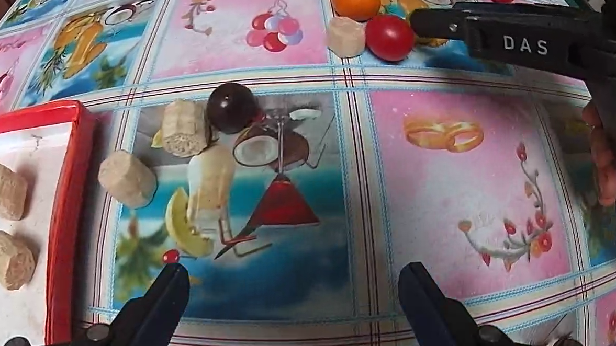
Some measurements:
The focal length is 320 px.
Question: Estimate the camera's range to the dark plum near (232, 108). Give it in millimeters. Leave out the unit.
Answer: 158

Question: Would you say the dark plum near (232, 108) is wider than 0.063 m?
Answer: No.

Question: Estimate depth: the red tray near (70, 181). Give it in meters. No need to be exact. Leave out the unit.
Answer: 0.14

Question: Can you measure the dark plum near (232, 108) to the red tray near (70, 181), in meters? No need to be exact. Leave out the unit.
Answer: 0.09

